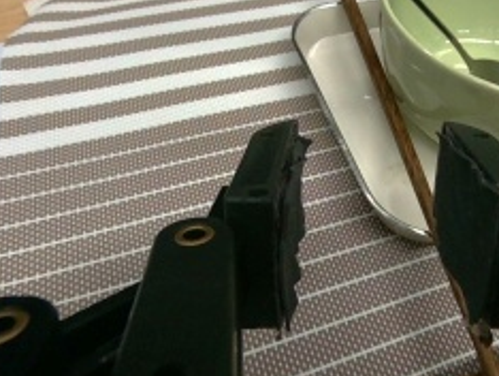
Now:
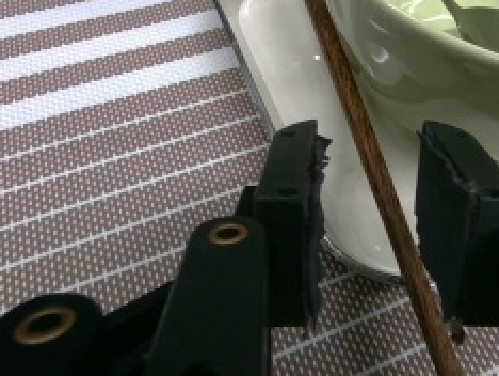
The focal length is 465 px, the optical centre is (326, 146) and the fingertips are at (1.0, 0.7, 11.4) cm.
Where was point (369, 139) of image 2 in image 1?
[408, 144]
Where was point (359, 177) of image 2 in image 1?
[398, 172]
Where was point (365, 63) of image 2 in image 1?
[407, 92]
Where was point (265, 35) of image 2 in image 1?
[327, 72]
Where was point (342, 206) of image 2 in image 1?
[385, 194]
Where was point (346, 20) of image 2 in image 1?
[394, 62]
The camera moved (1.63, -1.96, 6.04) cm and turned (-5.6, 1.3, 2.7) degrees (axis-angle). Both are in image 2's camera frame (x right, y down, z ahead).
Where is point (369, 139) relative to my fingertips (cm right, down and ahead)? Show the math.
In image 1: (408, 144)
Lens distortion: small
With the camera's turn undone = (408, 144) rotated by (5.6, -1.3, -2.7) degrees = (396, 95)
Disparity in y = 95 − 139 = -44 px
Pixels from centre = 95 − 146 = -51 px
Depth = (focal length × move down − pixels from centre × move ahead) ÷ disparity = (465 × (-1.96) − (-51) × 6.04) ÷ (-44) = (-911.4 − (-308.04)) ÷ (-44) = -603.36 ÷ (-44) = 13.7 cm
Right of the camera = (x − centre x) × depth ÷ focal length = (369 − 326) × 13.7 ÷ 465 = 1.3 cm
Down from the camera = (y − centre y) × depth ÷ focal length = (139 − 146) × 13.7 ÷ 465 = -0.2 cm
Offset = (right, down, depth) − fingertips = (1.3, -0.2, 13.7) − (1.0, 0.7, 11.4) = (0.3, -0.9, 2.3) cm
Between the fingers? no
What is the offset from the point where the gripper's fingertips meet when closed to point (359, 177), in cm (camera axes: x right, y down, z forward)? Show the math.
In image 1: (398, 172)
Lens distortion: small
With the camera's turn undone = (398, 172) rotated by (5.6, -1.3, -2.7) degrees = (387, 123)
Disparity in y = 123 − 177 = -54 px
Pixels from centre = 123 − 146 = -23 px
Depth = (focal length × move down − pixels from centre × move ahead) ÷ disparity = (465 × (-1.96) − (-23) × 6.04) ÷ (-54) = (-911.4 − (-138.92)) ÷ (-54) = -772.48 ÷ (-54) = 14.3 cm
Right of the camera = (x − centre x) × depth ÷ focal length = (359 − 326) × 14.3 ÷ 465 = 1.0 cm
Down from the camera = (y − centre y) × depth ÷ focal length = (177 − 146) × 14.3 ÷ 465 = 1.0 cm
Offset = (right, down, depth) − fingertips = (1.0, 1.0, 14.3) − (1.0, 0.7, 11.4) = (0.0, 0.3, 2.9) cm
Between the fingers? no
